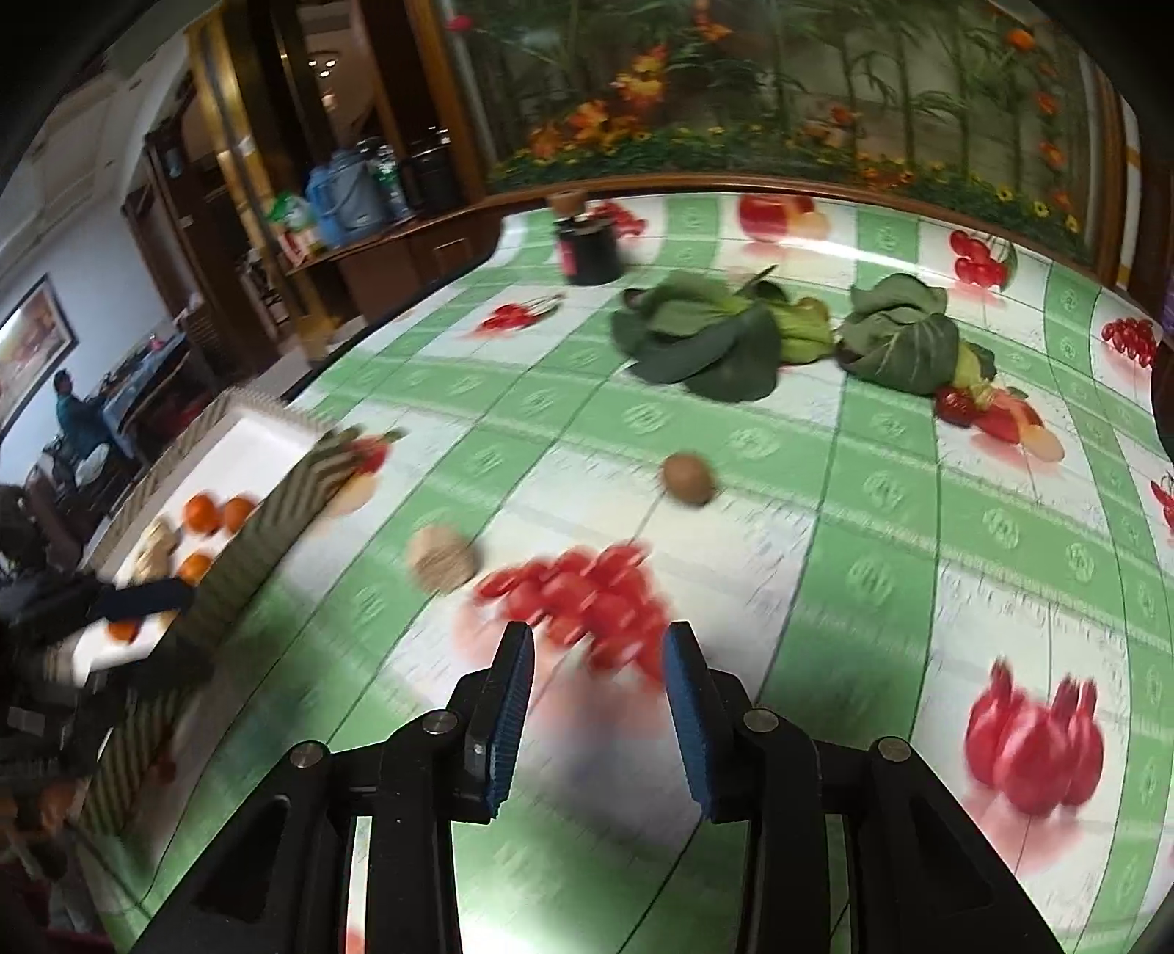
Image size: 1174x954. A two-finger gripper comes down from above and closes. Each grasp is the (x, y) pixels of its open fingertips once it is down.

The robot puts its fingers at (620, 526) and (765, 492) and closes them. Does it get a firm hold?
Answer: No

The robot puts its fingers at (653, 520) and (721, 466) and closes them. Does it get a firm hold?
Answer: Yes

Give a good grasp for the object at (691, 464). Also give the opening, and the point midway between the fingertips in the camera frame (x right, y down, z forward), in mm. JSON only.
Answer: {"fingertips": [[657, 517], [715, 467]], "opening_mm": 38, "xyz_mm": [41, -13, 190]}

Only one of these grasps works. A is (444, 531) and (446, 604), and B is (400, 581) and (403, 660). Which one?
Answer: A

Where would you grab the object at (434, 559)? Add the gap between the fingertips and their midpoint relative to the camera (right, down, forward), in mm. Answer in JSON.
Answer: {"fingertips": [[434, 520], [444, 624]], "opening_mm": 57, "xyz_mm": [-65, 20, 187]}

